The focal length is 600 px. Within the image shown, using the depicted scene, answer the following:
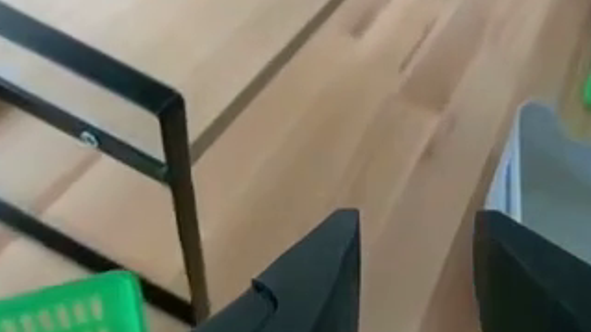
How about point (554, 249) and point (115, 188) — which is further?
point (115, 188)

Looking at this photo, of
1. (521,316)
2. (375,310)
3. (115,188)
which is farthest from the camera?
(115,188)

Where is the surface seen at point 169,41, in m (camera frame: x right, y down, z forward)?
(-0.052, -0.052, 0.257)

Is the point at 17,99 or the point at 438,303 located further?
the point at 438,303

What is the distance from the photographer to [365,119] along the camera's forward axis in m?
0.447

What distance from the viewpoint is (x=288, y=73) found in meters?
0.470

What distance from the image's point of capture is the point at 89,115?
9.10 inches

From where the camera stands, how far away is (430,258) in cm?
37.6

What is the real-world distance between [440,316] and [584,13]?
38.6cm

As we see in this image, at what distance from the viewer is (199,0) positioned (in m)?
0.276

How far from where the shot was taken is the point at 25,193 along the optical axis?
1.254ft

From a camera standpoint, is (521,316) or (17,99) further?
(17,99)

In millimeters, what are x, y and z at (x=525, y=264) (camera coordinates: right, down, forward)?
(31, 13, 79)

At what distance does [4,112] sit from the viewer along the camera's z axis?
0.420 meters

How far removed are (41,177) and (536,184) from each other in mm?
322

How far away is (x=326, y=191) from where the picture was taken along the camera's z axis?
40.2cm

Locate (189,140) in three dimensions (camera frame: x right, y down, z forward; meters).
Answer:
(-0.037, -0.010, 0.223)

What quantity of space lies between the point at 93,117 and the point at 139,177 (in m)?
0.169

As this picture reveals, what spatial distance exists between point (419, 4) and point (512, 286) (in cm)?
50.3

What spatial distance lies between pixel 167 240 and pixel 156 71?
151mm

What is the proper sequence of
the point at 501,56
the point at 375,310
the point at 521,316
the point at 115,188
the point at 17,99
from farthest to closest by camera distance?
the point at 501,56 → the point at 115,188 → the point at 375,310 → the point at 17,99 → the point at 521,316

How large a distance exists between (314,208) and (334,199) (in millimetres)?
16

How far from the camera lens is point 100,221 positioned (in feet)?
1.227
